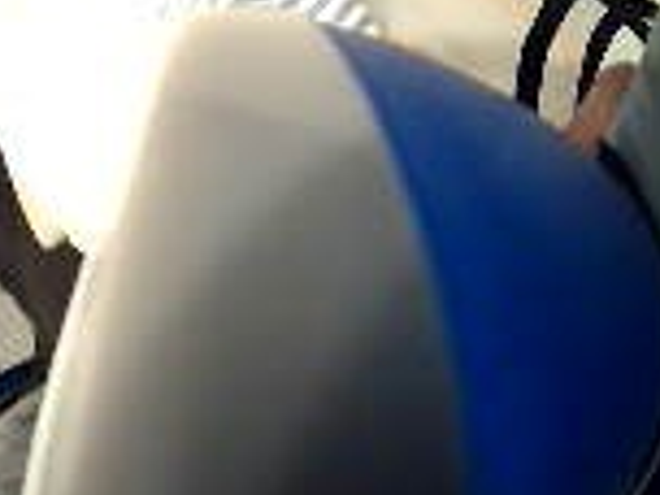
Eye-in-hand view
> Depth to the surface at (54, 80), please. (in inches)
10.1 in
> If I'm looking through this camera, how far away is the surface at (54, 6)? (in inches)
8.6 in
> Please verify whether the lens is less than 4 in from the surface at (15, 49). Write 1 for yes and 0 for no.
0
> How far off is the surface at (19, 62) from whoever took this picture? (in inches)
10.2 in
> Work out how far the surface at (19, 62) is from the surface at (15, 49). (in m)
0.024 m
